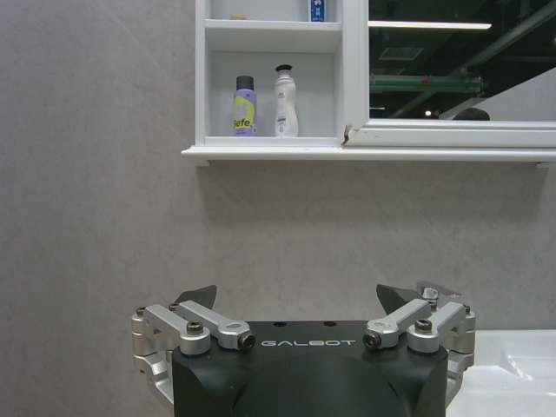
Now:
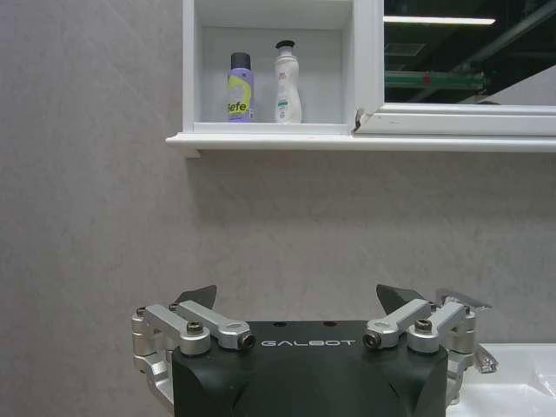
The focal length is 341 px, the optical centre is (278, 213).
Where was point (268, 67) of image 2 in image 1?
[269, 87]
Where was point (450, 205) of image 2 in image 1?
[430, 207]
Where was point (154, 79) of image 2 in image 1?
[168, 97]
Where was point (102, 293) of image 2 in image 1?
[123, 286]
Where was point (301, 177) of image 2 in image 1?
[299, 183]
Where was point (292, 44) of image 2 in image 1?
[289, 68]
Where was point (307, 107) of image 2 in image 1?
[303, 121]
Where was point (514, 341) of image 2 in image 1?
[489, 329]
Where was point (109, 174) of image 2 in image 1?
[128, 181]
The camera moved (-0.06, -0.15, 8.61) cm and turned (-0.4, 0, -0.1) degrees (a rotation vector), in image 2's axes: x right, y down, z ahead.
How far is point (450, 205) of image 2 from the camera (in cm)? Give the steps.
Match in image 1: (430, 207)
Lens distortion: small
Without the rotation = (430, 207) rotated by (0.4, 0, 0.1) degrees = (430, 205)
Disparity in x = 430 − 450 = -20 px
Pixels from centre = 430 − 278 = 152 px
Depth = (focal length × move right − pixels from centre × move ahead) / disparity = (341 × (-0.06) − 152 × 8.61) / (-20) = (-20.46 − 1308.72) / (-20) = -1329.18 / (-20) = 66.5 cm
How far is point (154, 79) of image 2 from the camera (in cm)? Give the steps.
Match in image 1: (168, 97)
Lens distortion: small
Without the rotation = (168, 97) rotated by (0.4, 0, 0.1) degrees = (168, 94)
Disparity in y = 94 − 79 = 15 px
Pixels from centre = 94 − 213 = -119 px
Depth = (focal length × move down − pixels from centre × move ahead) / disparity = (341 × (-0.15) − (-119) × 8.61) / 15 = (-51.15 − (-1024.59)) / 15 = 973.44 / 15 = 64.9 cm
